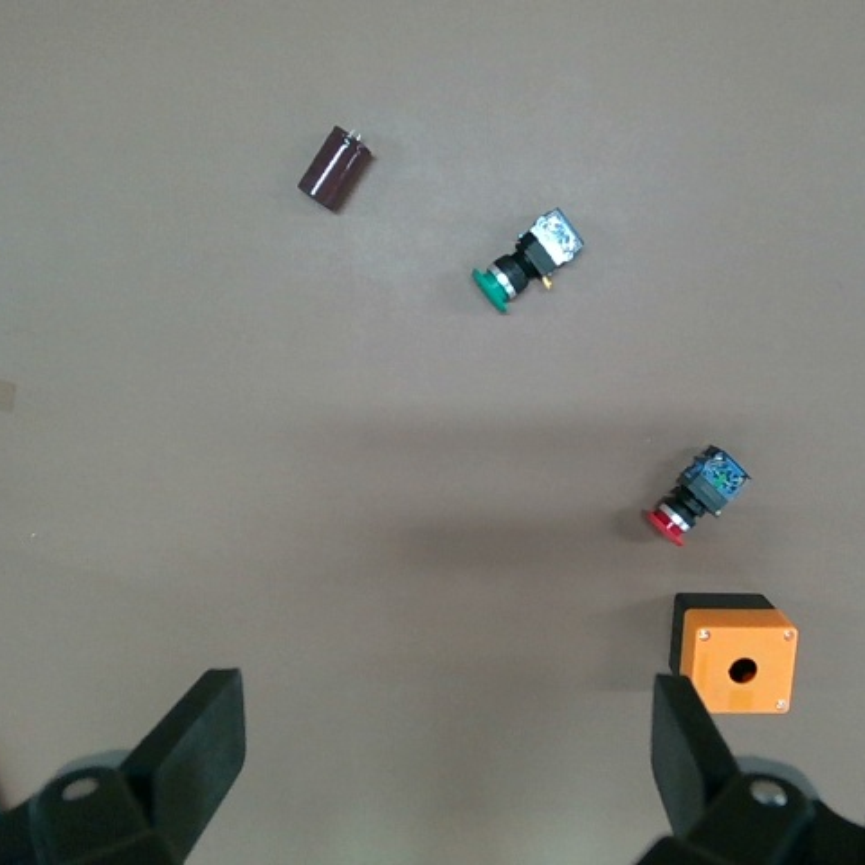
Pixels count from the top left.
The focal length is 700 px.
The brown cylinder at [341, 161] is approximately 3.1 centimetres in width.
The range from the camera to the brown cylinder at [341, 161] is 48.4 centimetres.
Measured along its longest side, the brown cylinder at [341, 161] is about 5.4 centimetres.
